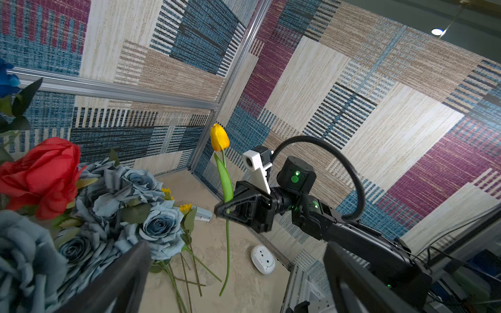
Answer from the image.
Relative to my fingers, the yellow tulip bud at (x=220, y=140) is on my left.
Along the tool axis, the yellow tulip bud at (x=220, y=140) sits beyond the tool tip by 0.213 metres.
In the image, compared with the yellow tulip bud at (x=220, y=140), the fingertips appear lower.
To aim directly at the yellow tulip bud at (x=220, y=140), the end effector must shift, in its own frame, down.
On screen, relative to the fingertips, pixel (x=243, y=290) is lower.
